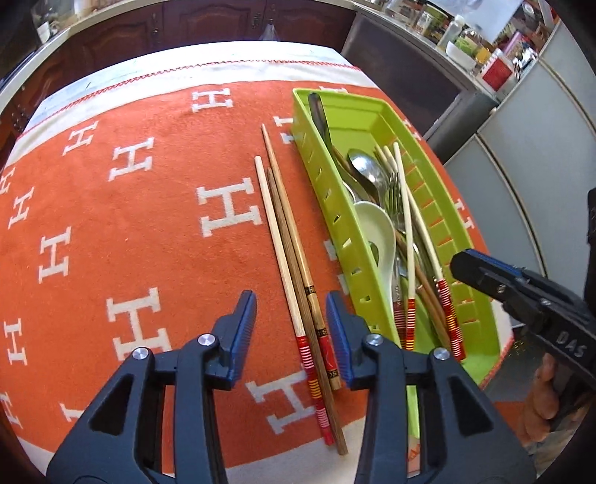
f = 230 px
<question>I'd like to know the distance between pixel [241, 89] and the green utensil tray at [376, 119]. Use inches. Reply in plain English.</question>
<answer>The distance of pixel [241, 89] from the green utensil tray at [376, 119] is about 6.7 in.</answer>
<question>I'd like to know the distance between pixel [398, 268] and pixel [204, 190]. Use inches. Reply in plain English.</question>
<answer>The distance of pixel [398, 268] from pixel [204, 190] is about 6.7 in.</answer>
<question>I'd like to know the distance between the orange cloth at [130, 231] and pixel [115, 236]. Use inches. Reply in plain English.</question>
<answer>The distance of the orange cloth at [130, 231] from pixel [115, 236] is about 0.6 in.</answer>
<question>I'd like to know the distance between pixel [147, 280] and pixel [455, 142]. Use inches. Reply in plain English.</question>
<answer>The distance of pixel [147, 280] from pixel [455, 142] is about 31.2 in.</answer>
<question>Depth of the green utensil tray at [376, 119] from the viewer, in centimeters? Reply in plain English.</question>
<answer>Relative to the camera, the green utensil tray at [376, 119] sits at a depth of 23.7 cm.</answer>
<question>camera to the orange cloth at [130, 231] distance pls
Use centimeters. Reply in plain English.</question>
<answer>Seen from the camera, the orange cloth at [130, 231] lies at a depth of 14.6 cm.</answer>
